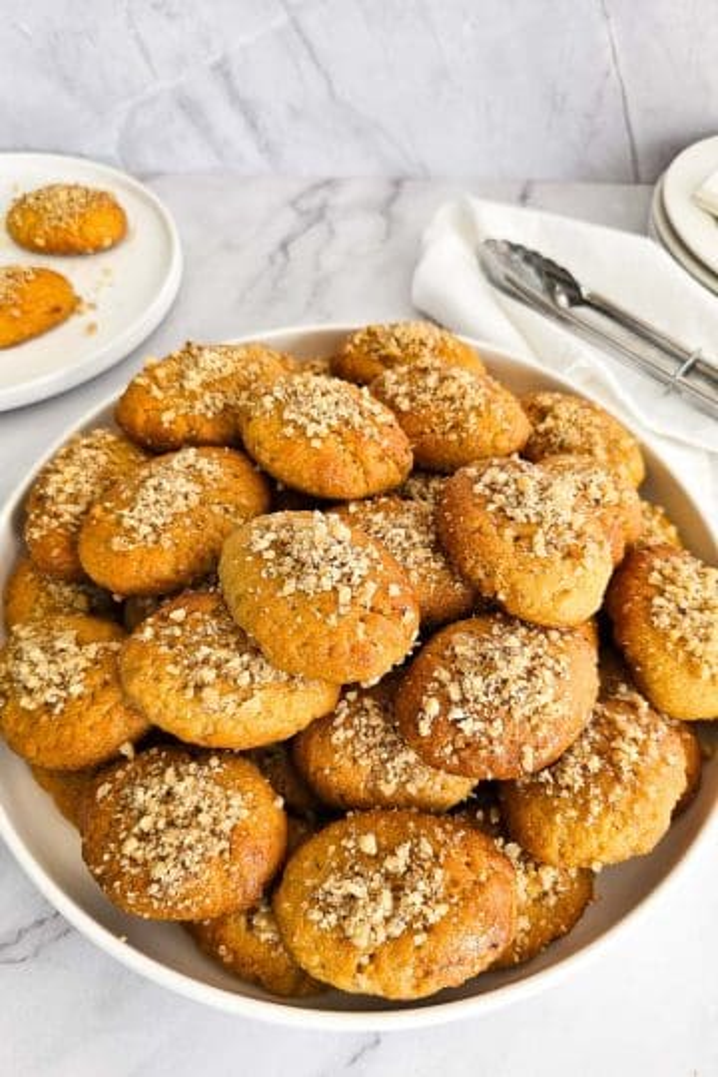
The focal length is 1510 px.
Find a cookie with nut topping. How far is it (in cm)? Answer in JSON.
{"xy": [395, 904], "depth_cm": 42.5}
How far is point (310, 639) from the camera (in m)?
0.44
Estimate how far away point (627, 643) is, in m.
0.48
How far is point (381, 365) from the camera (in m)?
0.55
